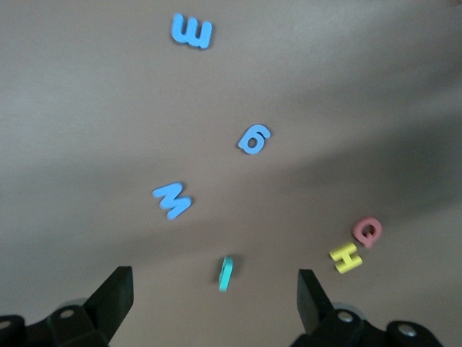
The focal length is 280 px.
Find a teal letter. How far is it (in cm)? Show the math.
Location: (226, 272)
Endpoints: (221, 290), (229, 257)
Size in the image = sqrt((229 - 221)^2 + (290 - 257)^2) = 34 px
Real size ≈ 3.9 cm
Distance = focal length * real size / size in the image = 280 * 3.9 / 34 = 32.1 cm
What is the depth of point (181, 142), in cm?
30.2
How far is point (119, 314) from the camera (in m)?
0.133
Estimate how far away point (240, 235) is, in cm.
33.5
